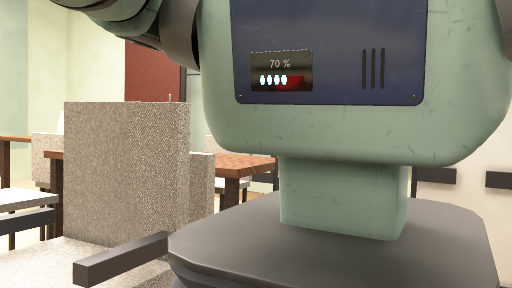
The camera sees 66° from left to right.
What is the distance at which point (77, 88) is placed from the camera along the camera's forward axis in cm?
636.2

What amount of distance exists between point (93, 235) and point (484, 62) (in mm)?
1297

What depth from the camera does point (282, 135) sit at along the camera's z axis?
16.02 inches

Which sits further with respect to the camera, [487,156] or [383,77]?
[487,156]

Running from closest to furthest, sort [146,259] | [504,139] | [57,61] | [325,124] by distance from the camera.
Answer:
[325,124] → [146,259] → [504,139] → [57,61]

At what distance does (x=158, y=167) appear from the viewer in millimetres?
1180

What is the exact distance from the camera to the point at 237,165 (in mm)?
2196

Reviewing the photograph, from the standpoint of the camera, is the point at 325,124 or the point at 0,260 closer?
the point at 325,124

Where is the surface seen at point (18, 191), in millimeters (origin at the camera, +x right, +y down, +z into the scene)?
(-1559, 312, 2571)

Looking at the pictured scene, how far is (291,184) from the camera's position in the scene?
461 millimetres

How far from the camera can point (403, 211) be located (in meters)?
0.47

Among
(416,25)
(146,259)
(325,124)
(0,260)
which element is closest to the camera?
(416,25)

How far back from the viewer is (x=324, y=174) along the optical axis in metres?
0.44

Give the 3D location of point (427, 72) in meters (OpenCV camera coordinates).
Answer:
(0.146, -0.061, 0.332)

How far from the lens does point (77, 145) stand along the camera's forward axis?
52.73 inches

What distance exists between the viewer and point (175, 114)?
3.751 feet

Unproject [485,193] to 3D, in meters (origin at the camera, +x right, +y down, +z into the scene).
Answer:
(1.113, 0.240, 1.900)

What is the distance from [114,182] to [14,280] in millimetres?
379

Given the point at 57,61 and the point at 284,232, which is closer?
the point at 284,232

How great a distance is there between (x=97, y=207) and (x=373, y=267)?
1.15m

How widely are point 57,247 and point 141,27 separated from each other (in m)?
1.10

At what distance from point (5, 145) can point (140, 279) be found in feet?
11.76

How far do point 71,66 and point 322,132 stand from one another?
688.0cm
